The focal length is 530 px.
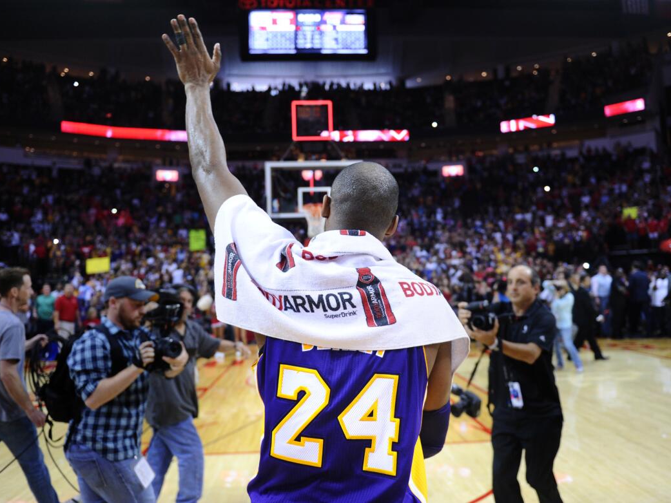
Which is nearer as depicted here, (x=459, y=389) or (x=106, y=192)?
(x=459, y=389)

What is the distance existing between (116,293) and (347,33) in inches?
432

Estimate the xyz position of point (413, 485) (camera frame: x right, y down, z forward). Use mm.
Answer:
(200, 603, 1356)

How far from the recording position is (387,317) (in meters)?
1.29

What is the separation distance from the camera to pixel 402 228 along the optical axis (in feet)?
78.6

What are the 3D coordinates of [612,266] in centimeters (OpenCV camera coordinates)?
(980, 55, 1870)

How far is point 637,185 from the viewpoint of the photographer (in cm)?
2251

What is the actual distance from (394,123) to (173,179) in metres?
12.3

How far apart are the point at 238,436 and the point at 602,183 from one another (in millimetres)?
22073

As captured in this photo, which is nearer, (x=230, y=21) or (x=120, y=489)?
(x=120, y=489)

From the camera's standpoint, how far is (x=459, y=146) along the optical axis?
32.2 meters

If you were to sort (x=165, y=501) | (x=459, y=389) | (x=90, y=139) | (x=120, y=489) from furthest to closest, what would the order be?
(x=90, y=139) → (x=165, y=501) → (x=459, y=389) → (x=120, y=489)

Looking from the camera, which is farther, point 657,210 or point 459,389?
point 657,210

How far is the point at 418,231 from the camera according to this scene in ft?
77.0

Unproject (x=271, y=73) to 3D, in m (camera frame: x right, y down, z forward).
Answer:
(-3.70, -10.35, 30.63)

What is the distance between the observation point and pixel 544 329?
3.82 meters

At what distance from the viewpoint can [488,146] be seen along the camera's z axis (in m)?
32.1

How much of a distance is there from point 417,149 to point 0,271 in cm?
2993

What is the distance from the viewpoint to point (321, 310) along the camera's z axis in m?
1.29

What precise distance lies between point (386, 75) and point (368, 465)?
32.1 meters

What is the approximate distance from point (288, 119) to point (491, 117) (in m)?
11.2

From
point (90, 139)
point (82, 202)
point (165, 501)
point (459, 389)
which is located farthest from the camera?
point (90, 139)

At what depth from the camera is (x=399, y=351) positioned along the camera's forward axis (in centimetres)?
129
